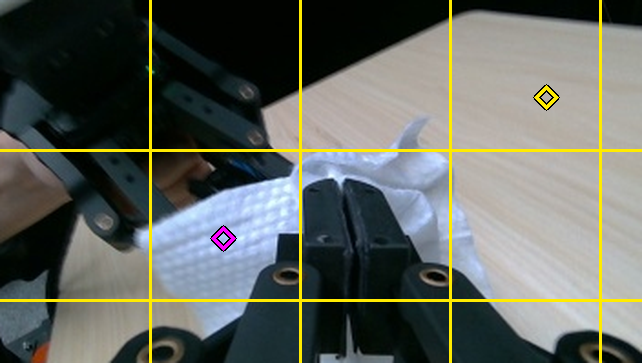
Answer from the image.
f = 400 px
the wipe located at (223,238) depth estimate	10.5 cm
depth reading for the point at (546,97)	35.8 cm
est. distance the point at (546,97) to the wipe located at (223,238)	34.9 cm
